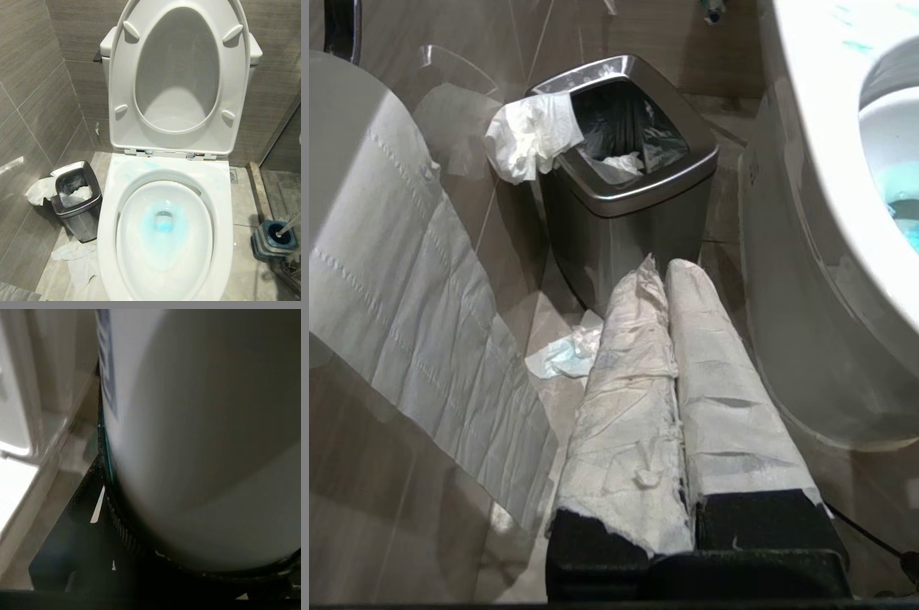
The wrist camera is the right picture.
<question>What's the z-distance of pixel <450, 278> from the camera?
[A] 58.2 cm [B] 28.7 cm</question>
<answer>[B] 28.7 cm</answer>
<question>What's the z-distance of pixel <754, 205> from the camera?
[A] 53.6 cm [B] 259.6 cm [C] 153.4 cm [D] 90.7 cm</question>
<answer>[D] 90.7 cm</answer>
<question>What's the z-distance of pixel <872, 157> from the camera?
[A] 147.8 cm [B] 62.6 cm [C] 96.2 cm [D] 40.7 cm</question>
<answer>[B] 62.6 cm</answer>
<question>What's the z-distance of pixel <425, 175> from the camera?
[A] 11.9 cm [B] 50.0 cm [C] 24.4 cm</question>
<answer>[C] 24.4 cm</answer>
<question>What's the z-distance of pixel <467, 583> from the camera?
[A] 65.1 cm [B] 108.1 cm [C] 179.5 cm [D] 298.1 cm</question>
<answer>[A] 65.1 cm</answer>
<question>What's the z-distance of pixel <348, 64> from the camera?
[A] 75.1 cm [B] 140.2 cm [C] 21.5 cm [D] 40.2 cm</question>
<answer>[C] 21.5 cm</answer>
